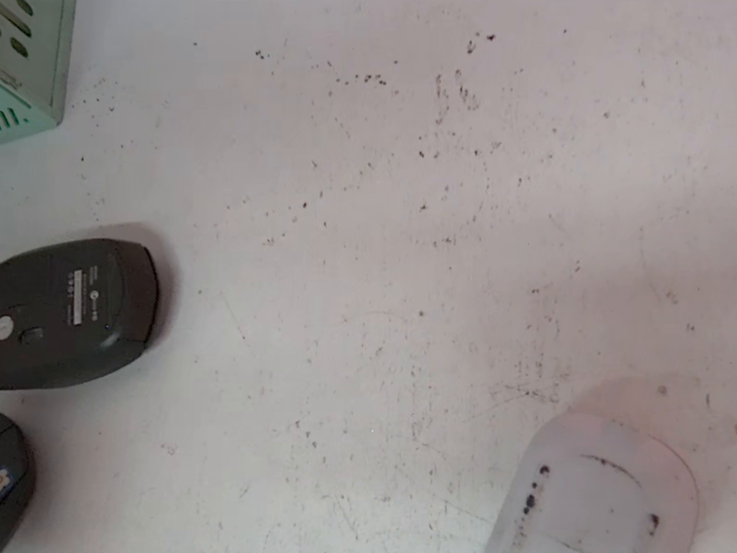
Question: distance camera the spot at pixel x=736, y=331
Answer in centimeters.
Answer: 19.5 cm.

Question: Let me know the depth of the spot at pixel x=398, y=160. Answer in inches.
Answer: About 10.7 in from the camera.

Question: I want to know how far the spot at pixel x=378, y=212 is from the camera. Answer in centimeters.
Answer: Roughly 26.8 cm from the viewpoint.

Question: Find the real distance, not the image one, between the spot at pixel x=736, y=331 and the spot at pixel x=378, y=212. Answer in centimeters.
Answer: Looks like 14.5 cm.

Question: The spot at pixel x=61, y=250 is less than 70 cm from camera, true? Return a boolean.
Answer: true

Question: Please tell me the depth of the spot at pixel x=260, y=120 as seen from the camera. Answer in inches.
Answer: Close to 12.3 in.

